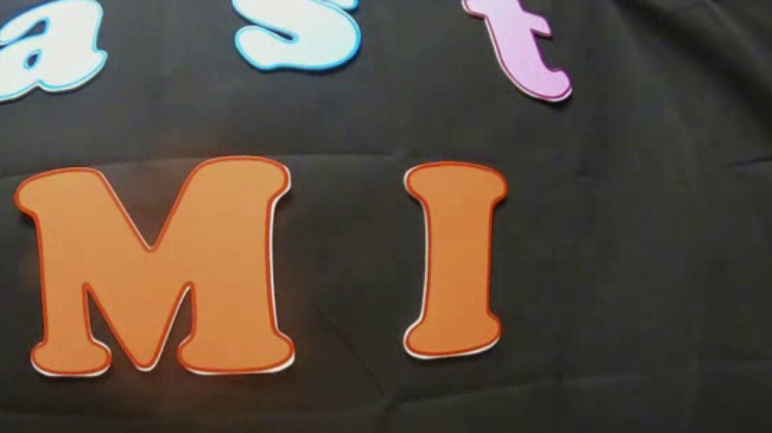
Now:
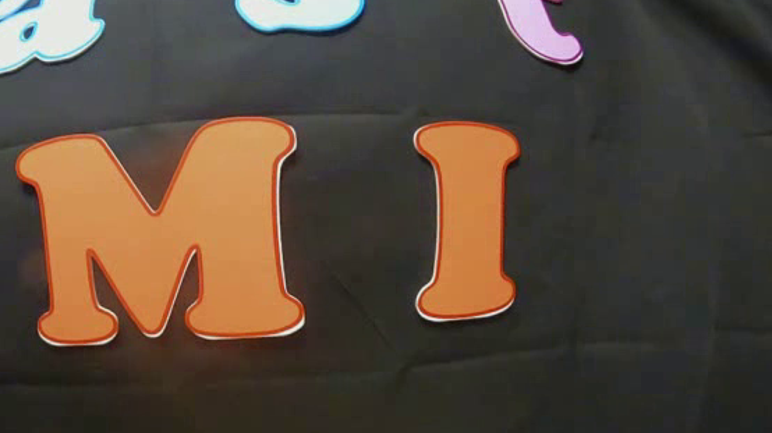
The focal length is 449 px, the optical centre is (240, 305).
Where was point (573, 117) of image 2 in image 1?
[561, 154]
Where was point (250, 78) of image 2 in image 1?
[246, 116]
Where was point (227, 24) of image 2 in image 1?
[227, 60]
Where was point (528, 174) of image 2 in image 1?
[516, 213]
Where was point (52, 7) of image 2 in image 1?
[56, 35]
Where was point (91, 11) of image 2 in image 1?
[94, 42]
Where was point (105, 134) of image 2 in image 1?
[103, 168]
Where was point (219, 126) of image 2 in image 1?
[215, 164]
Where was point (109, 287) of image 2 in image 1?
[103, 320]
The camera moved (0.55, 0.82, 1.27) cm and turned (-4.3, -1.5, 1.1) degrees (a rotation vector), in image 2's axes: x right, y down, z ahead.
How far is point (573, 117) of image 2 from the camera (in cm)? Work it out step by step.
Same point in image 1: (561, 154)
Lens distortion: too large to triangulate
Depth by eye ≈ 49.3 cm
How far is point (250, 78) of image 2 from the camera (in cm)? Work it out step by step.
Same point in image 1: (246, 116)
Lens distortion: too large to triangulate
Depth by eye ≈ 51.9 cm
